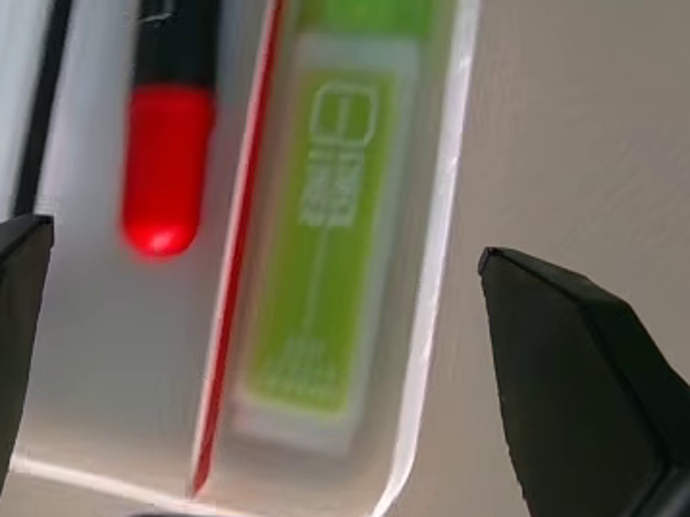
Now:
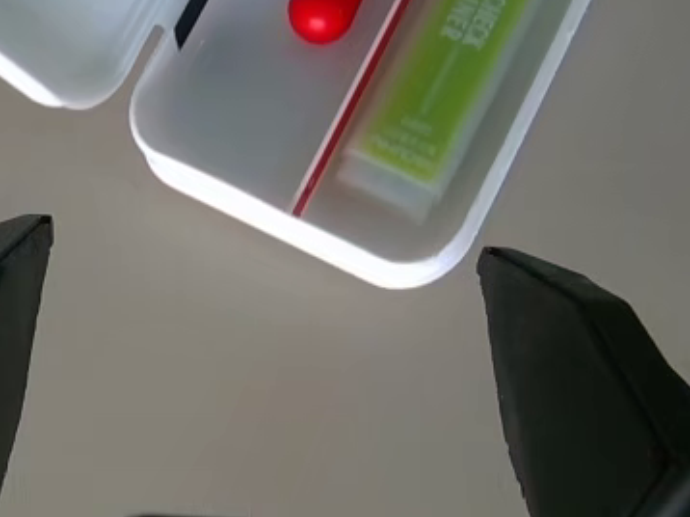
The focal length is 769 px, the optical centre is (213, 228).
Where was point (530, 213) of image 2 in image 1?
[472, 402]
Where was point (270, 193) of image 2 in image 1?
[164, 464]
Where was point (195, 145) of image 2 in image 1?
[67, 421]
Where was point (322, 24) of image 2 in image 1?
[164, 240]
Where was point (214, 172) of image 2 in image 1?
[97, 451]
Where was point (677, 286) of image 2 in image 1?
hidden
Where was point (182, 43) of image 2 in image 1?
hidden
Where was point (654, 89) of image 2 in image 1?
[571, 206]
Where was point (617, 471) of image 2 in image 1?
on the gripper
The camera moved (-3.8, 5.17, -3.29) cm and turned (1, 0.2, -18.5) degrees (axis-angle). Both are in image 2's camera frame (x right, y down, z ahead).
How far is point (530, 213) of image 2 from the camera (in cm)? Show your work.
Same point in image 1: (472, 402)
Lens distortion: small
With the camera's turn undone = (472, 402) rotated by (-1, -0.2, 18.5) degrees = (399, 489)
Shift in y = 489 - 213 = 276 px
Pixels from centre = 489 - 228 = 261 px
Depth = (focal length · move down - pixels from centre · move ahead) / shift = (769 · 5.17 - 261 · (-3.29)) / 276 = (3975.73 - (-858.69)) / 276 = 4834.42 / 276 = 17.5 cm
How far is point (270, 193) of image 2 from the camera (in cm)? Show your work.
Same point in image 1: (164, 464)
Lens distortion: small
With the camera's turn undone = (164, 464) rotated by (-1, -0.2, 18.5) degrees = (86, 450)
Shift in y = 450 - 193 = 257 px
Pixels from centre = 450 - 228 = 222 px
Depth = (focal length · move down - pixels from centre · move ahead) / shift = (769 · 5.17 - 222 · (-3.29)) / 257 = (3975.73 - (-730.38)) / 257 = 4706.11 / 257 = 18.3 cm
